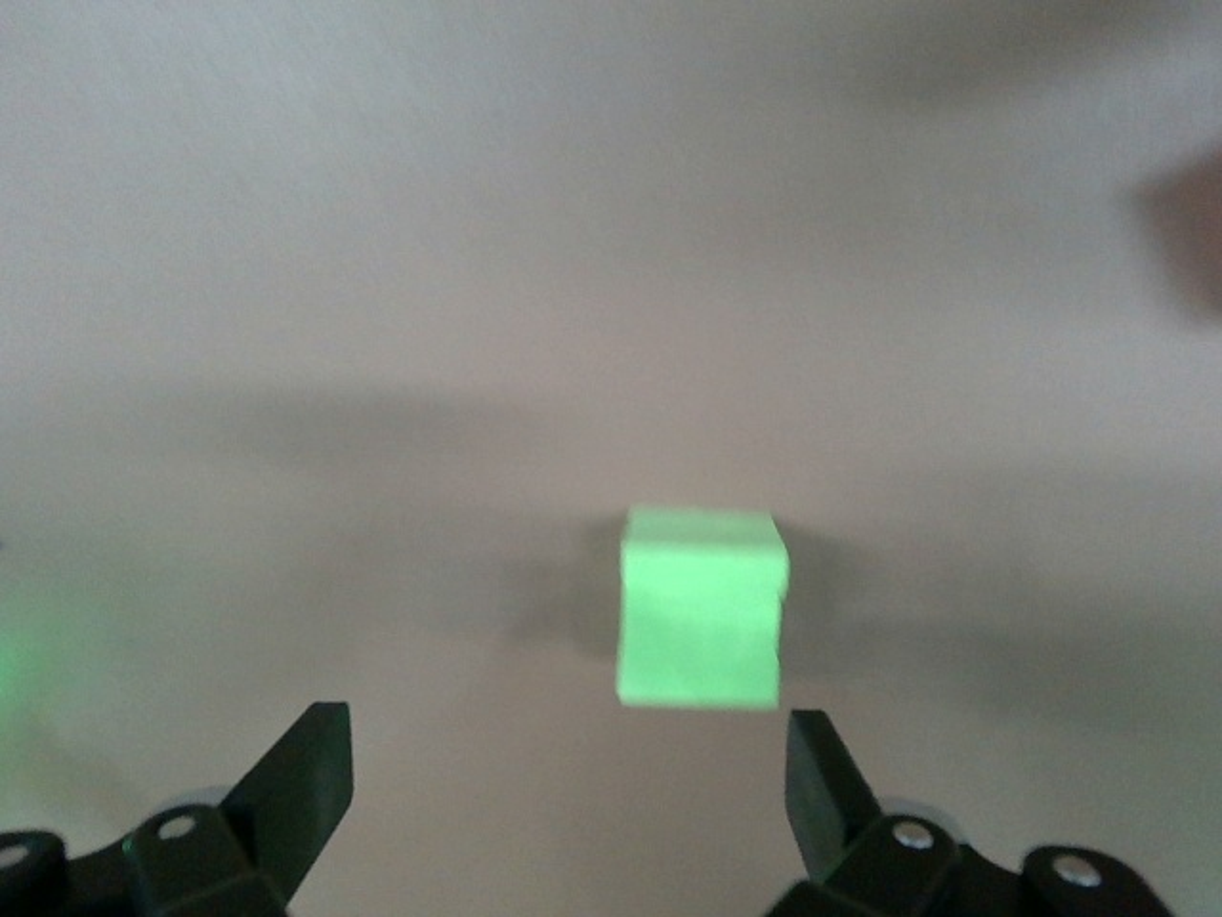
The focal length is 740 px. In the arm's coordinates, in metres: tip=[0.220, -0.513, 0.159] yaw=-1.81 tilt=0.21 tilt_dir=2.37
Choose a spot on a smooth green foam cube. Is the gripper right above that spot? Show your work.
Smooth green foam cube: pixel (701, 572)
Where the gripper would land: (622, 550)
Offset right in the image ≈ 0.030 m
Offset up in the image ≈ -0.004 m
Image right, in the arm's axes = (cos(yaw), sin(yaw)) = (cos(-1.81), sin(-1.81)) = (-0.237, -0.972)
Image up, in the arm's axes = (-sin(yaw), cos(yaw)) = (0.972, -0.237)
Move = offset right * image right + offset up * image up = 0.030 * (-0.237, -0.972) + (-0.004) * (0.972, -0.237) = (-0.011, -0.028) m
Target = tip + move = (0.220, -0.513) + (-0.011, -0.028) = (0.209, -0.541) m
Length of the move = sqrt((-0.011)^2 + (-0.028)^2) = 0.030 m
Lined up (within 0.02 m)? 0.030 >= 0.02, so no
